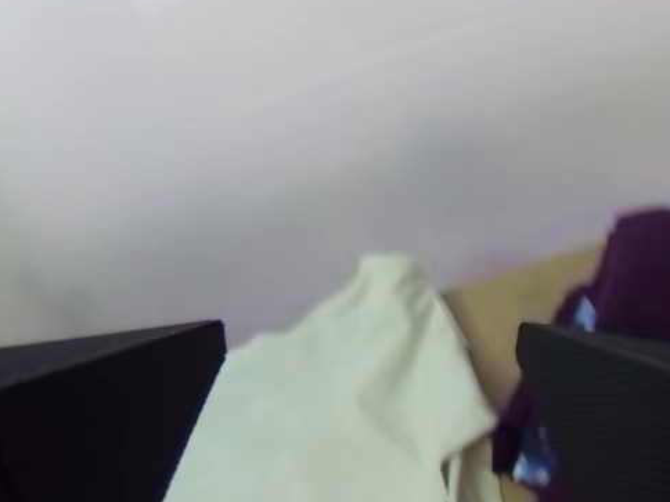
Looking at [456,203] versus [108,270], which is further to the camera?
[108,270]

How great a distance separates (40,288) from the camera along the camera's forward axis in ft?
2.25

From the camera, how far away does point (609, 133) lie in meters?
0.48

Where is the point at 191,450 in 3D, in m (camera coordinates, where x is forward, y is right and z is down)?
(0.448, -0.151, 0.208)

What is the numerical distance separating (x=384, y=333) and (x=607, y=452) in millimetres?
389

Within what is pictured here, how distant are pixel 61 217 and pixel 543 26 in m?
0.65

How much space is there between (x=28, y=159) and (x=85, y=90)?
152 mm

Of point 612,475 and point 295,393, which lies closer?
point 612,475

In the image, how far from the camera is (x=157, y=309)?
686mm

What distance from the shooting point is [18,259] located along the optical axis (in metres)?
0.65

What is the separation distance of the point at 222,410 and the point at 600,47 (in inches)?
22.09

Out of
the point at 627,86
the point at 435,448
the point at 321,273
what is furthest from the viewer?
the point at 321,273

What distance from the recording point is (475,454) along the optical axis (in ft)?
1.11

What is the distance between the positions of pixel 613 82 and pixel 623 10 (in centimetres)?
8.5

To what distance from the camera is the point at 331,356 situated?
47.7 cm

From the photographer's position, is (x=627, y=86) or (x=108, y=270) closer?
(x=627, y=86)

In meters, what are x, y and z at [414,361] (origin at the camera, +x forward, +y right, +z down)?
(0.433, 0.073, 0.104)

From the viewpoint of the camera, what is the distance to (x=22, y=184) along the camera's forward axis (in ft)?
1.84

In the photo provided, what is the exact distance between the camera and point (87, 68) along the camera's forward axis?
0.46 meters

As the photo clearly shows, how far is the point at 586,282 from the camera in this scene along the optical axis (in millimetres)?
370

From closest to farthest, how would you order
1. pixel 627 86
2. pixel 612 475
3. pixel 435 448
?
1. pixel 612 475
2. pixel 435 448
3. pixel 627 86

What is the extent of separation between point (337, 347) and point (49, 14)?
0.49 m

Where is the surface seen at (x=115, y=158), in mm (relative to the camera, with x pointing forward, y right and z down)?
(531, -270, -108)
